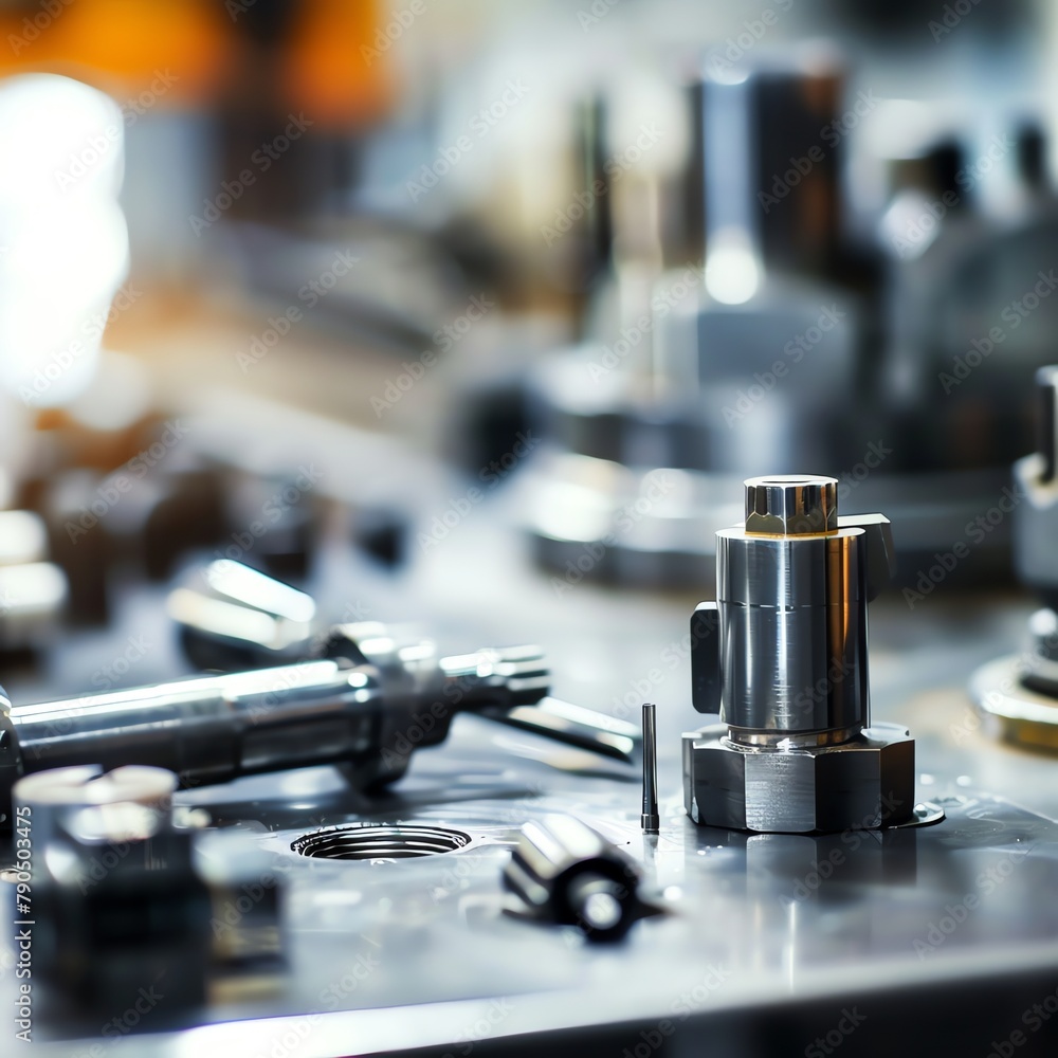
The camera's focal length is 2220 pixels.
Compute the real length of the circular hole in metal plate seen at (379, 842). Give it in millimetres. 38 millimetres
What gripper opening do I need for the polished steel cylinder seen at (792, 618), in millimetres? 30 millimetres
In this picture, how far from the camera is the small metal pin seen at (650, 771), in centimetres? 47.0 centimetres
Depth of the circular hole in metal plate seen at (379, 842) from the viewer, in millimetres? 472 millimetres
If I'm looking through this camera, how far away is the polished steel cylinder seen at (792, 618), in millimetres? 453 millimetres
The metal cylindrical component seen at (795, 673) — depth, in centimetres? 45.3 centimetres
